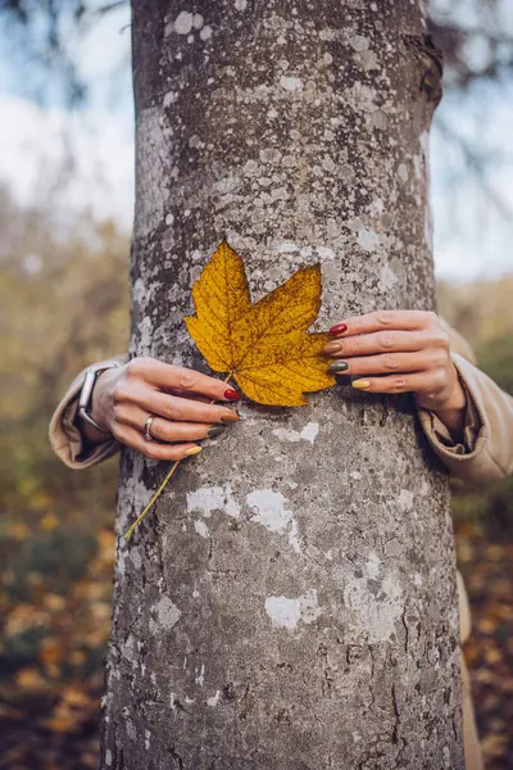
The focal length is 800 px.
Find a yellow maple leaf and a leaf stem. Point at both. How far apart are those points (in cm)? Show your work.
Yellow maple leaf: pixel (260, 331), depth ≈ 84.3 cm
Leaf stem: pixel (159, 489), depth ≈ 89.7 cm
Difference across the image ≈ 20.6 cm
Depth difference = 89.7 - 84.3 = 5.4 cm
Distance = √(difference across the image² + depth difference²) = √(20.6² + 5.4²) = 21.3 cm
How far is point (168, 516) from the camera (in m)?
0.901
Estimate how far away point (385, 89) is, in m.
0.940
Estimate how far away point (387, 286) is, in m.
0.927
